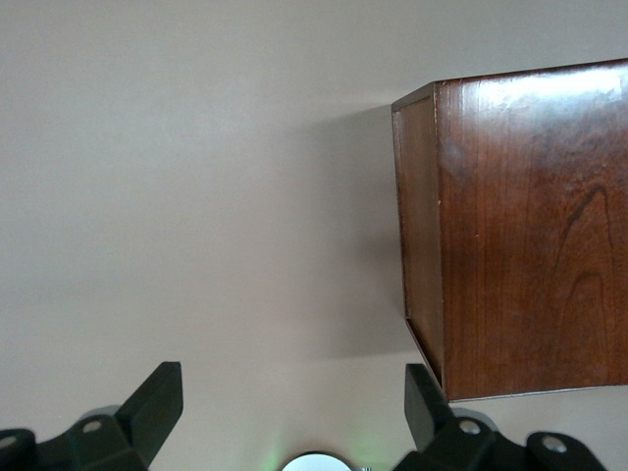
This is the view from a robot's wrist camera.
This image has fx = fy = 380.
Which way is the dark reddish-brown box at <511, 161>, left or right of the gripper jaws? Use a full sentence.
To center on the dark reddish-brown box at <511, 161>, the arm must translate right.
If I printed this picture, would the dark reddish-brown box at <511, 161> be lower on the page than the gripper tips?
No.
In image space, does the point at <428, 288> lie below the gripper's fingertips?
No.
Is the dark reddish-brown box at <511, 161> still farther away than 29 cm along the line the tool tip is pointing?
no
